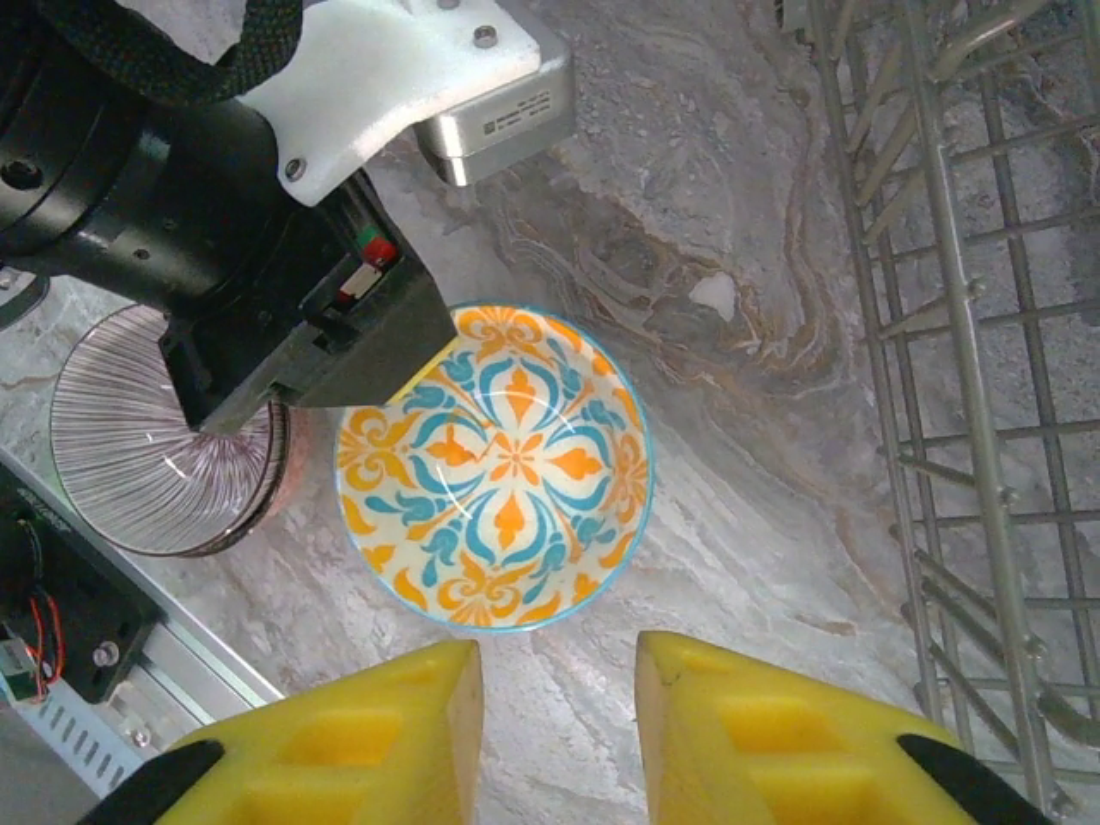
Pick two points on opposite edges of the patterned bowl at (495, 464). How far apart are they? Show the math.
Actual span ≈ 11.9 cm
Opposite edges: (385, 585), (616, 368)
Span in the image = sqrt((616 - 385)^2 + (585 - 368)^2) = 317 px
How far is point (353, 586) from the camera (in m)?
0.345
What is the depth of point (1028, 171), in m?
0.263
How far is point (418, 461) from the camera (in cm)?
28.3
